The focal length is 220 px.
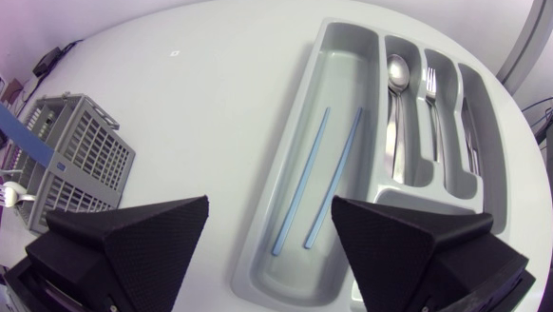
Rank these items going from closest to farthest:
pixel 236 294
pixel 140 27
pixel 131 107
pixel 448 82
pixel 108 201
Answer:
1. pixel 236 294
2. pixel 108 201
3. pixel 448 82
4. pixel 131 107
5. pixel 140 27

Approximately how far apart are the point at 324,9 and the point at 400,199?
42.4cm

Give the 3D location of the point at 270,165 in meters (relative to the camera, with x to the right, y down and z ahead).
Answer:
(-0.006, 0.011, 0.228)

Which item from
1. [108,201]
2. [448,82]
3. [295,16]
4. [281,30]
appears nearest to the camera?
[108,201]

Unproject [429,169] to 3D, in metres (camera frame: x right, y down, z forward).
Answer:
(0.147, 0.015, 0.171)

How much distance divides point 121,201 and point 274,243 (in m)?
0.194

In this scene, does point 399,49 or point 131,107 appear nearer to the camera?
point 399,49

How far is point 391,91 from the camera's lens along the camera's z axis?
0.257 m

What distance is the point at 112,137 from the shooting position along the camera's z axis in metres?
0.196

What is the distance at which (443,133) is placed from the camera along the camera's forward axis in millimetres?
227

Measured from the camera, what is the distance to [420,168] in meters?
0.187

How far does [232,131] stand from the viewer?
0.252 meters

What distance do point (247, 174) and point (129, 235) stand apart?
0.587 ft

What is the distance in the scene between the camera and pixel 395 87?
25.4 centimetres

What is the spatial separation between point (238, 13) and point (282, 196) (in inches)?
16.48

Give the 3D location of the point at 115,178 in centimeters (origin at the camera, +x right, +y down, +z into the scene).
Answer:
(-19.1, 2.9, 20.5)

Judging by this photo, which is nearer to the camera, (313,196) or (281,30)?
(313,196)

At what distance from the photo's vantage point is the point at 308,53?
0.314m

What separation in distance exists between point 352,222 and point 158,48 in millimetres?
478

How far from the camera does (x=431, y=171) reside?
16.6 centimetres

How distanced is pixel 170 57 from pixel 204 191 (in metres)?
0.285

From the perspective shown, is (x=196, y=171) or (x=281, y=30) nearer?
(x=196, y=171)

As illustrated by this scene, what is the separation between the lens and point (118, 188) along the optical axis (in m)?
0.209
